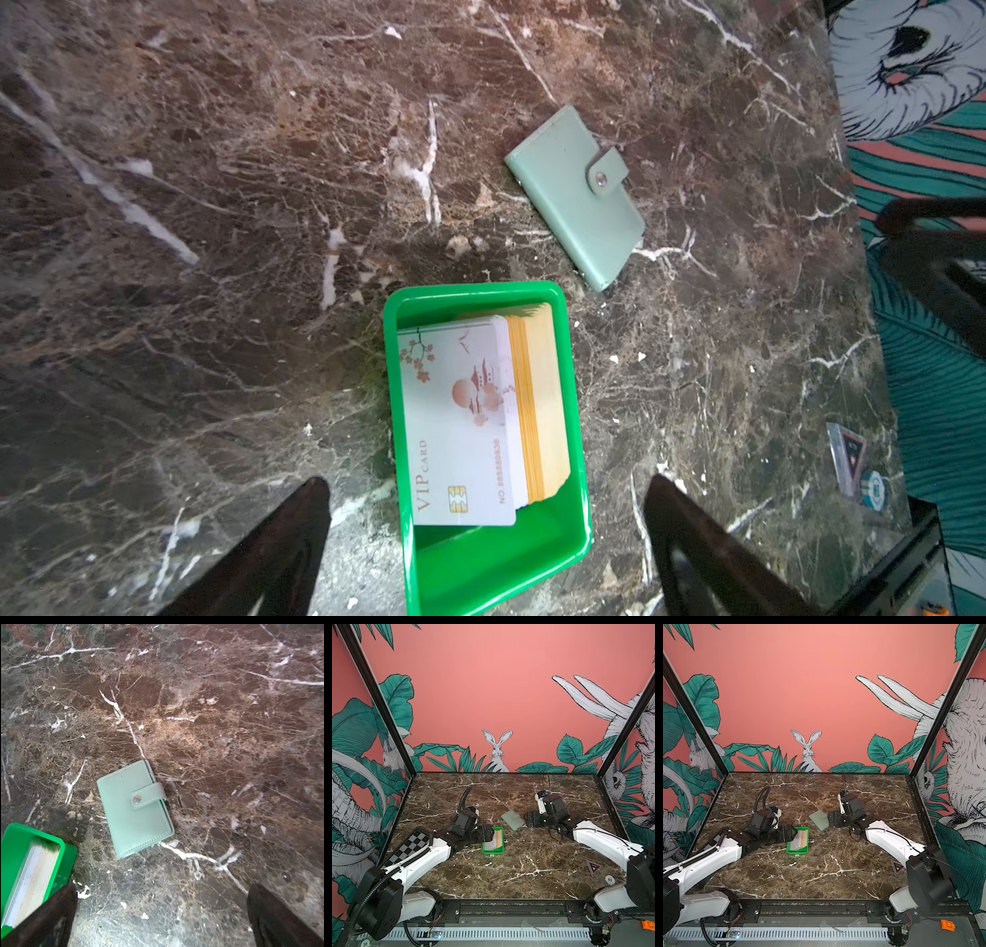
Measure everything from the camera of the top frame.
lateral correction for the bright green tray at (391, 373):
left
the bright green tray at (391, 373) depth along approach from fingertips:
0.05 metres
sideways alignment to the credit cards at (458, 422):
left 0.01 metres
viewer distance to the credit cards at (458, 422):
0.17 metres
